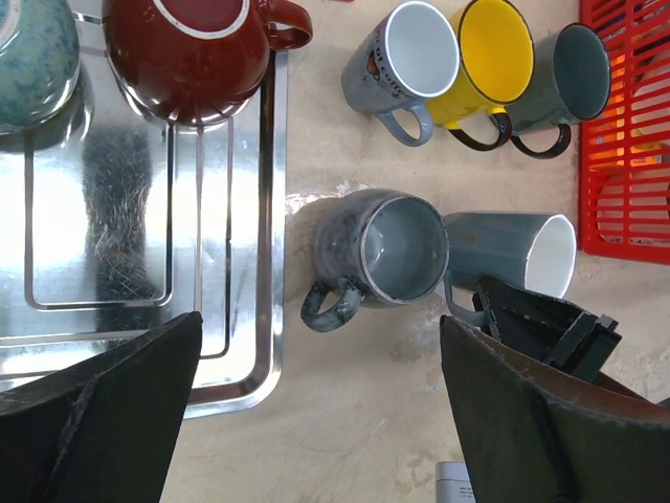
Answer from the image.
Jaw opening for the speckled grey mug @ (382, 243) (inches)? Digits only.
4.1
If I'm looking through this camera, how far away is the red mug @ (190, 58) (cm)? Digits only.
24.0
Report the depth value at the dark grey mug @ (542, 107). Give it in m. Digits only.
0.388
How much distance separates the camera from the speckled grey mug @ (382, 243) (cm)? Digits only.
37.5
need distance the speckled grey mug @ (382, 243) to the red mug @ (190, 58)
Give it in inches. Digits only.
8.4
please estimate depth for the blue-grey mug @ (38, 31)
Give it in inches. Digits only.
7.8
